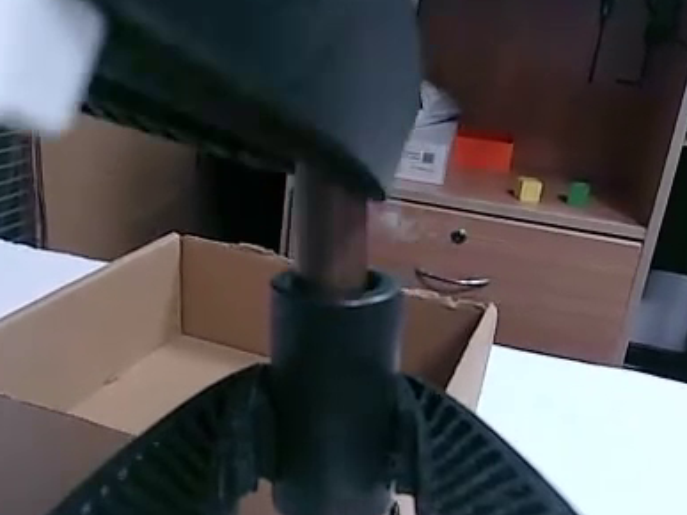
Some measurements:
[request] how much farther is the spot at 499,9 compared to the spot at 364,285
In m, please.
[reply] 1.37 metres
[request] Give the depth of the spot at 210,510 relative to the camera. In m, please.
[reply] 0.10 metres
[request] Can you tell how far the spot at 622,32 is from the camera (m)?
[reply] 1.46 metres
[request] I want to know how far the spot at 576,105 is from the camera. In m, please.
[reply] 1.51 metres
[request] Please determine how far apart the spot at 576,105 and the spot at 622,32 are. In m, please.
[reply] 0.15 metres
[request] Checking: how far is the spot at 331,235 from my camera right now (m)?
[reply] 0.12 metres
